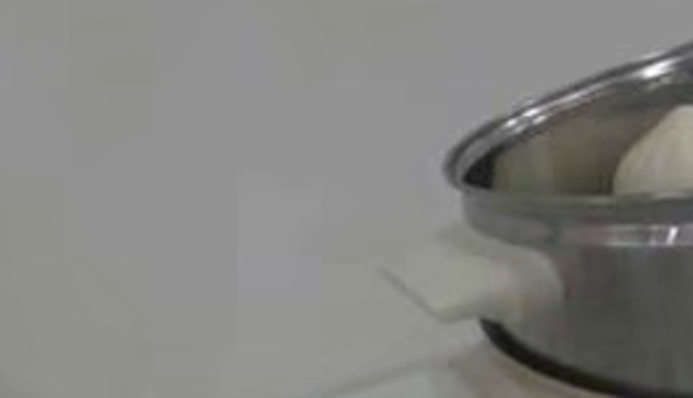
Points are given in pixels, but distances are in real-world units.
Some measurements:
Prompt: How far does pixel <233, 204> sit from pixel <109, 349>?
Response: 0.161 m

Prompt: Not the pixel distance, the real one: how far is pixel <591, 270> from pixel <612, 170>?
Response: 0.199 m

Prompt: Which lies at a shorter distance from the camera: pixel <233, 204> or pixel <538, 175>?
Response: pixel <538, 175>

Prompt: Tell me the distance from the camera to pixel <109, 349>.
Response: 0.701 m

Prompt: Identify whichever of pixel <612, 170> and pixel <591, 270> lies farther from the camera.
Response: pixel <612, 170>

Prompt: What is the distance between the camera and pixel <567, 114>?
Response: 0.501 m

